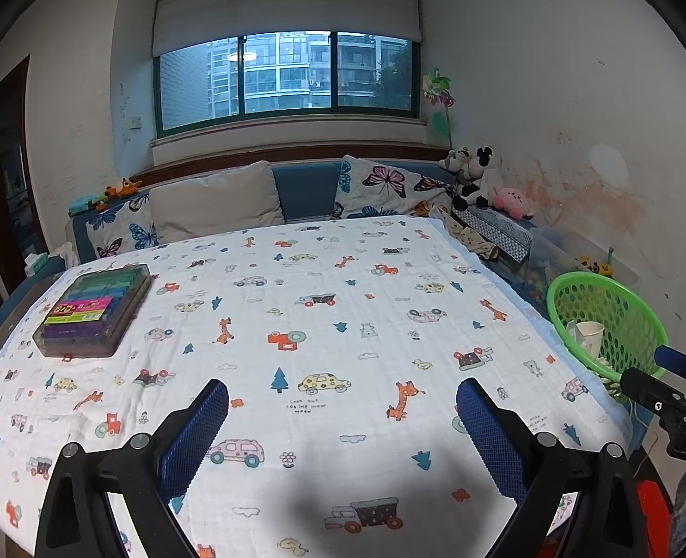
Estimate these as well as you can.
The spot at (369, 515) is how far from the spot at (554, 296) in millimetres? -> 408 millimeters
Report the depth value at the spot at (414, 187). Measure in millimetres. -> 1304 millimeters
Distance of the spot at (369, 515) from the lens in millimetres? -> 155 millimeters
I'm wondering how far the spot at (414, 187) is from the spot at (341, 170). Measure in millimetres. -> 360 millimeters
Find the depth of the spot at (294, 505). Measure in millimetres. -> 161 millimeters
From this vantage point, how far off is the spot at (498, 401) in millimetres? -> 239 millimeters
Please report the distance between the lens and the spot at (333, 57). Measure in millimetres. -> 1663 millimeters
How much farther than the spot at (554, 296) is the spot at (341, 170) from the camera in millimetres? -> 933 millimeters
